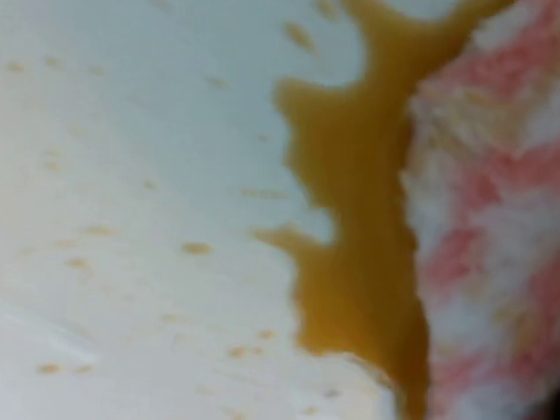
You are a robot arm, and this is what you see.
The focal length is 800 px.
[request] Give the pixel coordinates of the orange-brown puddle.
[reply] (354, 219)
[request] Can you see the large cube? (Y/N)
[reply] N.
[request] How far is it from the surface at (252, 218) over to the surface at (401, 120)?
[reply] 1.0 inches.
